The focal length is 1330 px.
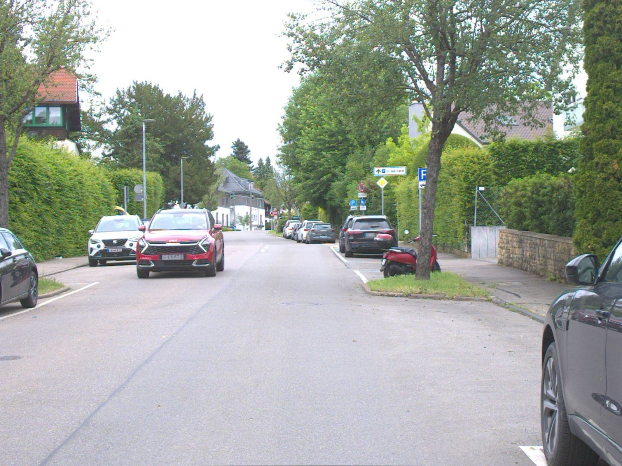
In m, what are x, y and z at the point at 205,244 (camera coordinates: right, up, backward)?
(-2.50, -0.27, -31.75)

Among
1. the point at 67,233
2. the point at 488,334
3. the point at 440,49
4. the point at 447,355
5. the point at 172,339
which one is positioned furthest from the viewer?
the point at 67,233

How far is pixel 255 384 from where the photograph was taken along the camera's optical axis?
1226 centimetres

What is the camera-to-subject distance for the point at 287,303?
2330 cm

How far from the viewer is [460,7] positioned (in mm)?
24391

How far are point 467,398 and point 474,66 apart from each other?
57.6 ft

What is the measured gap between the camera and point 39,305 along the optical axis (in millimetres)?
23120

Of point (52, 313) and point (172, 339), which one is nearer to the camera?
point (172, 339)

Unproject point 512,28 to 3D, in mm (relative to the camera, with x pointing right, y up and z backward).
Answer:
(3727, 3772, -24667)

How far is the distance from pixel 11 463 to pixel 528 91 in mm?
20504

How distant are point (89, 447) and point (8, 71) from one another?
1768 centimetres

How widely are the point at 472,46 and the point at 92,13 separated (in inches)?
306

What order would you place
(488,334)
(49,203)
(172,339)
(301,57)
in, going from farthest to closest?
1. (49,203)
2. (301,57)
3. (488,334)
4. (172,339)

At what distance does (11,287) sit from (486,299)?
8704 mm

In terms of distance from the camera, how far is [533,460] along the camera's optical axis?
8.47 metres

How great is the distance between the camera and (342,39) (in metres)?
28.1

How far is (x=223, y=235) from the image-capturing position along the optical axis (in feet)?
106

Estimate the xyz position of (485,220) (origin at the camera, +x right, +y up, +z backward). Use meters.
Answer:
(5.50, 0.38, -42.03)

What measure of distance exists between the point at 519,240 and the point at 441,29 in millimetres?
10217

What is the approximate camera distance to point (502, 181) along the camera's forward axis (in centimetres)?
4227

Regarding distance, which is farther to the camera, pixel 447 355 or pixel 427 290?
pixel 427 290

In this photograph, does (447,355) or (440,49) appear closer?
(447,355)

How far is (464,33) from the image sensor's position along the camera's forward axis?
25.5 m
